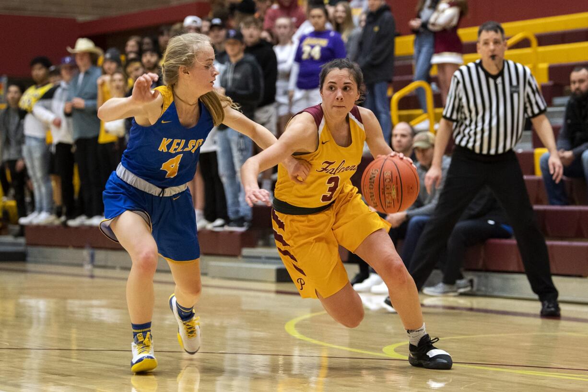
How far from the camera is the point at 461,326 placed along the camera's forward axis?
1119 cm

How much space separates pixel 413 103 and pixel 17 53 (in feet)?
51.4

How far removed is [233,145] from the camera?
59.3 ft

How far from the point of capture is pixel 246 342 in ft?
31.9

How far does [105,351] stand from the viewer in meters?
9.00

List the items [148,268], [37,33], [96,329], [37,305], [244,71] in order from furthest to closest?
[37,33]
[244,71]
[37,305]
[96,329]
[148,268]

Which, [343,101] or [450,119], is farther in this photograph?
[450,119]

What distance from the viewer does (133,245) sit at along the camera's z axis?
7.81 metres

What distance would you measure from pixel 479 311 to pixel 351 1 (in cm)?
1116

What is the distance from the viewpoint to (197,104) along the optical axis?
838 centimetres

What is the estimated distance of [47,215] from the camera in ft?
80.5

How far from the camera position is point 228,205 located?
18.8 meters

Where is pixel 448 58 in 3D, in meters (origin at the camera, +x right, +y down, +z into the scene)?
(1.71, -1.52, 18.22)

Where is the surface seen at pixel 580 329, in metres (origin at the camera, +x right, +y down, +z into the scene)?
(1.90, 0.89, 10.92)

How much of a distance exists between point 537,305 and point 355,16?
953cm

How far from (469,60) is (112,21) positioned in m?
15.8

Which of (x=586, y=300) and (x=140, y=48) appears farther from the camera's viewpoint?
(x=140, y=48)

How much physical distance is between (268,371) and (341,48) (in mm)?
10573

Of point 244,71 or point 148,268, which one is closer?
point 148,268

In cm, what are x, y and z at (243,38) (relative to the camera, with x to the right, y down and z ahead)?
(-57, -176, 1842)

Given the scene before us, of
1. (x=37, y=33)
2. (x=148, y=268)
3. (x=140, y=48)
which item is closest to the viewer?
(x=148, y=268)

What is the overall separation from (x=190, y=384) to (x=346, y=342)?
2.74 m

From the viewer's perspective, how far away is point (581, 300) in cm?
1380
